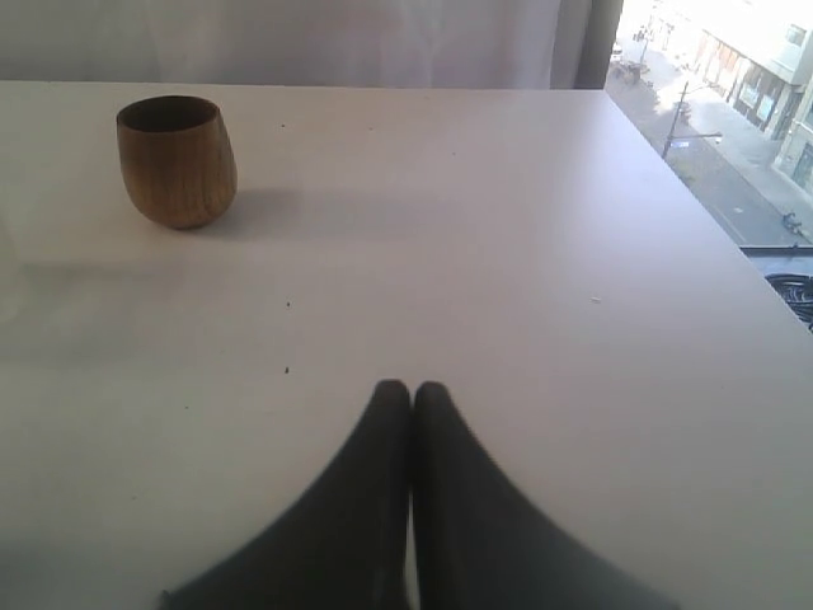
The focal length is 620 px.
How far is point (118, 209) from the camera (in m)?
0.486
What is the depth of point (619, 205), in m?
0.515
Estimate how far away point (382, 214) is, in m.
0.492
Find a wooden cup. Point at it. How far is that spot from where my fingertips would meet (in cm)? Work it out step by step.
Where the fingertips would meet: pixel (413, 452), depth: about 12.0 cm
Wooden cup: pixel (178, 160), depth: about 41.7 cm
Forward = object depth - fingertip depth = 41.7 - 12.0 = 29.7 cm
Right of the fingertips: about -15.2 cm
Down from the fingertips: about -11.1 cm
Distance = sqrt(forward^2 + right^2 + down^2) = sqrt(29.7^2 + (-15.2)^2 + (-11.1)^2) = 35.2 cm
